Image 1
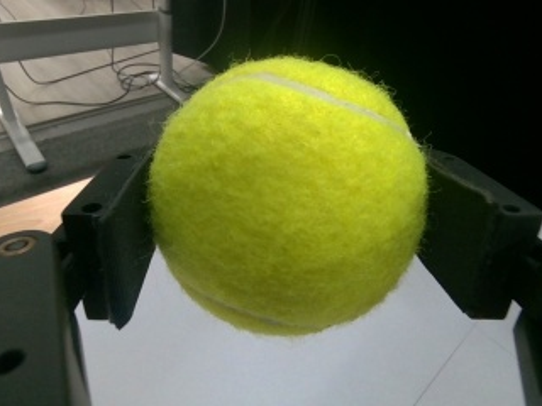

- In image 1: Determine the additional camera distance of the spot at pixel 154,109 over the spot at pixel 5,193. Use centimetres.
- by 60.7 centimeters
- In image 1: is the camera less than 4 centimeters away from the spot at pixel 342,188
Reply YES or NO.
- NO
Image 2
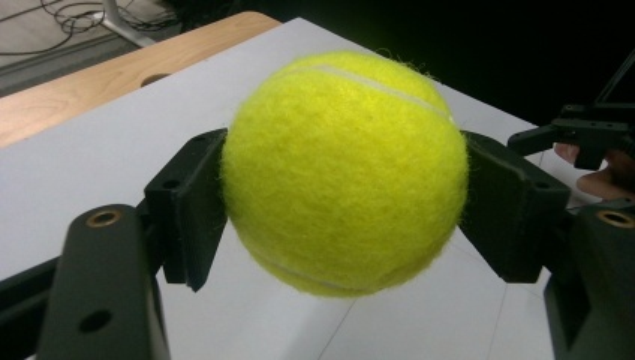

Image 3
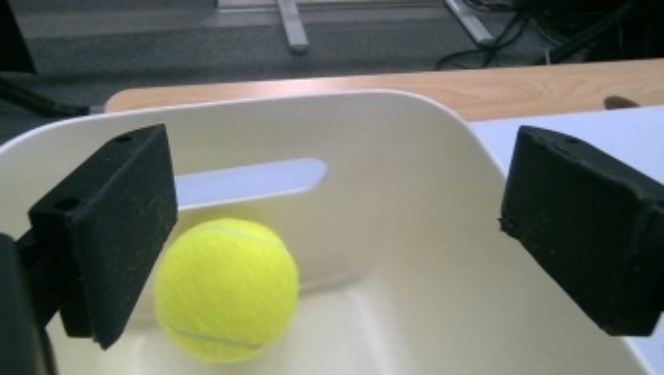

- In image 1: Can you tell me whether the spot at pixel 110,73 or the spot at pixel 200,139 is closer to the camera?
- The spot at pixel 200,139 sits closer.
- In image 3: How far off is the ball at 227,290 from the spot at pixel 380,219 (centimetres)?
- Best guess: 9.4 centimeters.
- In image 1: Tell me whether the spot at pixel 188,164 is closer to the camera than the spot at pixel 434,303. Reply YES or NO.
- YES
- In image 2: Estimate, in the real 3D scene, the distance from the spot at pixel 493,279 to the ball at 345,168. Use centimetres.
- About 24.3 centimeters apart.
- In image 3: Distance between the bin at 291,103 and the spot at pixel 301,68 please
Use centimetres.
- Just about 139.0 centimeters.
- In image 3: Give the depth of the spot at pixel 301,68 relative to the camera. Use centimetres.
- It's roughly 149.9 centimeters from the lens.
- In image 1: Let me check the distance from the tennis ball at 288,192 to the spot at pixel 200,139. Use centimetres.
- ~2.3 centimeters
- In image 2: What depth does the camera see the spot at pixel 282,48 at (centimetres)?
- That's 45.0 centimeters.
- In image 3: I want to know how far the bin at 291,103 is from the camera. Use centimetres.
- Somewhere near 16.9 centimeters.
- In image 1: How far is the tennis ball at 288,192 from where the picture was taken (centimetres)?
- The camera is 7.5 centimeters from the tennis ball at 288,192.
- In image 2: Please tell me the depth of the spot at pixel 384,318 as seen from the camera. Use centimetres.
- About 22.2 centimeters from the camera.
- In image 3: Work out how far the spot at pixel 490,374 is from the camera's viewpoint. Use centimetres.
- Estimated at 18.6 centimeters.
